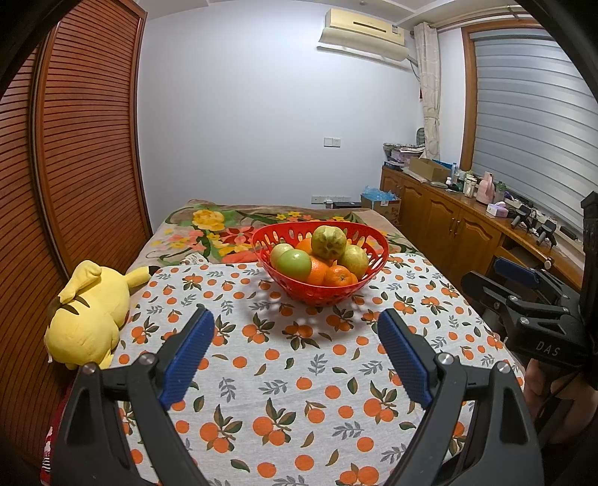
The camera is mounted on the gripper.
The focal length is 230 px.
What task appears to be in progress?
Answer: Possibly picking or placing fruit
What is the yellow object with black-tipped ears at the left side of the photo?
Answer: A plush toy
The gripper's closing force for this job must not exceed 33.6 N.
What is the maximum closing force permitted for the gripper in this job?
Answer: The maximum permitted closing force is 33.6 N.
How far into the scene is the red perforated basket located at [320, 262], counting from the camera?
Answer: approx. 0.38 metres
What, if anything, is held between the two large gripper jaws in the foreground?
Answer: Nothing
